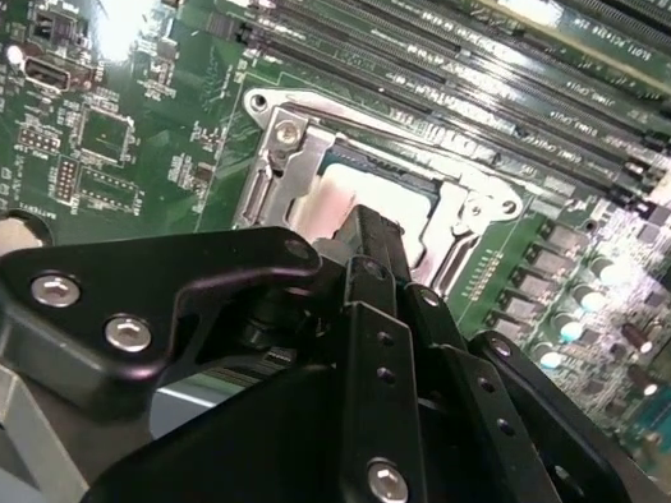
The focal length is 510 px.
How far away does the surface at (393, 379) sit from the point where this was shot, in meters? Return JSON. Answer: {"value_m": 0.082}
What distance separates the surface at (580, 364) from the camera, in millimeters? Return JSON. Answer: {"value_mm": 213}
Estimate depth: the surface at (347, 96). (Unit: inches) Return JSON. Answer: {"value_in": 6.6}
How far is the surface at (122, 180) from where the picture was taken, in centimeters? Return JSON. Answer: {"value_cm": 18.1}
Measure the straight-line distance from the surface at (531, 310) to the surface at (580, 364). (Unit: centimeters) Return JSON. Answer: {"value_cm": 4.2}
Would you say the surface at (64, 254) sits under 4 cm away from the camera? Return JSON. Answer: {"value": false}
